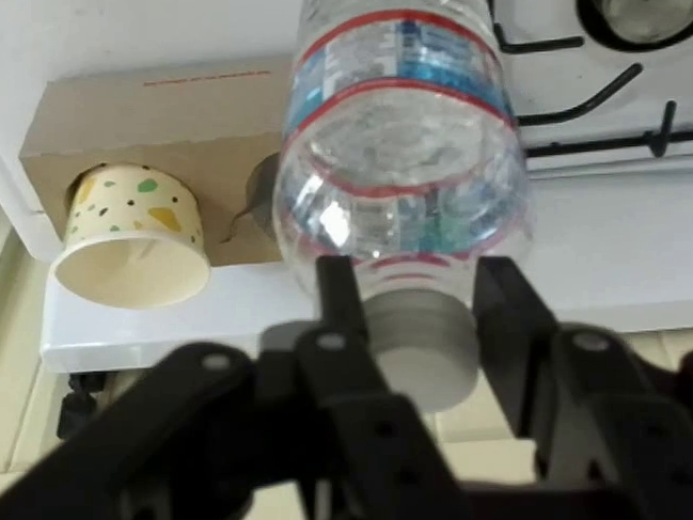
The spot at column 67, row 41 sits 46 cm from the camera.
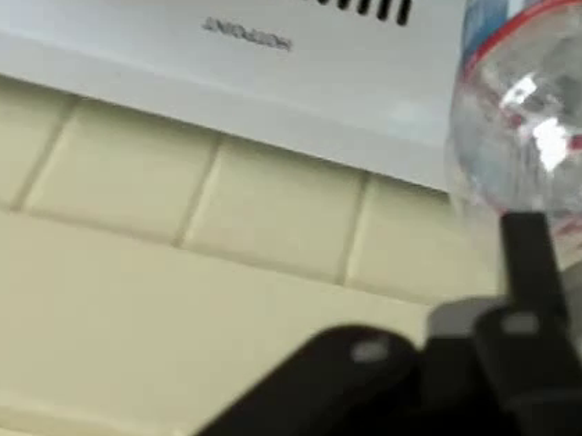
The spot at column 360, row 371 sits 12 cm from the camera.
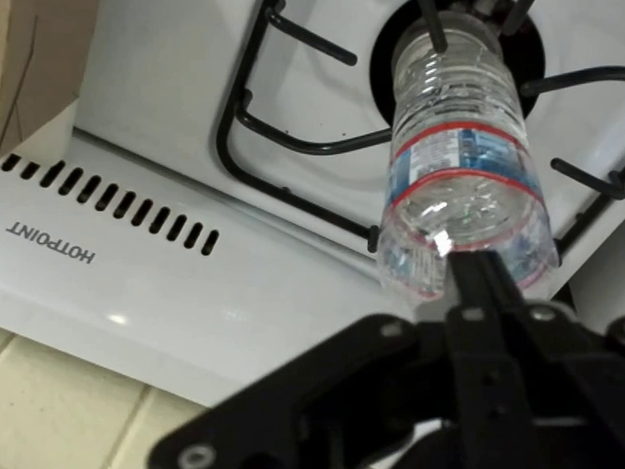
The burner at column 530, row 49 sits 32 cm from the camera.
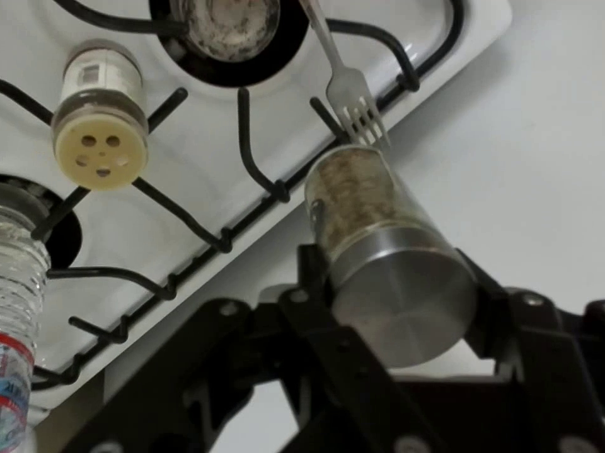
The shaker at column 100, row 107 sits 21 cm from the camera.
